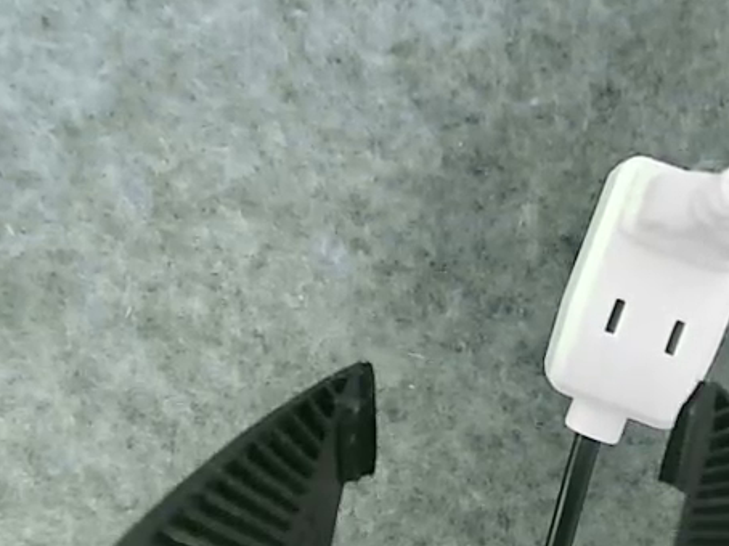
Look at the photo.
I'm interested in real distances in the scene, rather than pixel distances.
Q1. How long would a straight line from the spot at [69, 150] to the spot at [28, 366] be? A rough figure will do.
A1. Approx. 0.05 meters

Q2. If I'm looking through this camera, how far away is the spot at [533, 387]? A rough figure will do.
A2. Approx. 0.16 meters

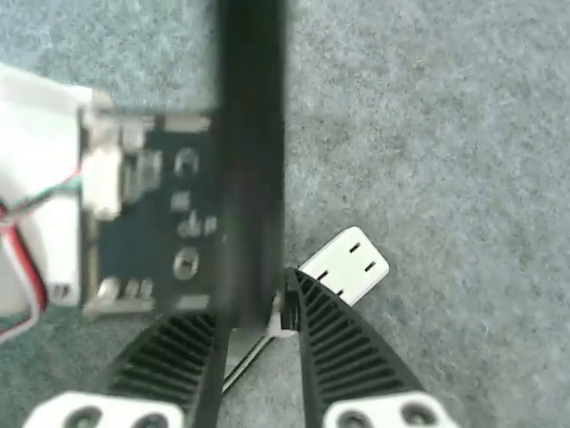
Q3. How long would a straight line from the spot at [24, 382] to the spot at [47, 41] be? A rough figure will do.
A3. Approx. 0.18 meters

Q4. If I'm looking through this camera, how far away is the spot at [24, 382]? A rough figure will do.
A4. Approx. 0.19 meters

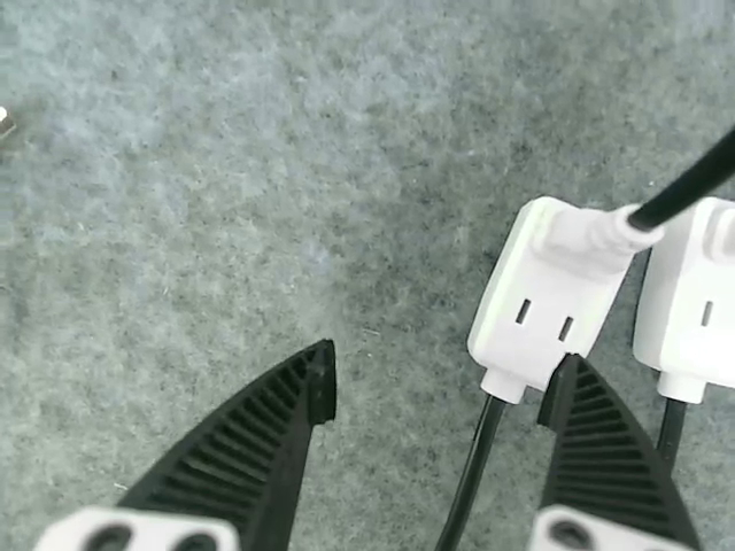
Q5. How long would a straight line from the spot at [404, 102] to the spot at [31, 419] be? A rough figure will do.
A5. Approx. 0.15 meters

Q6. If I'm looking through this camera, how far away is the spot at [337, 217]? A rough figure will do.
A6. Approx. 0.16 meters

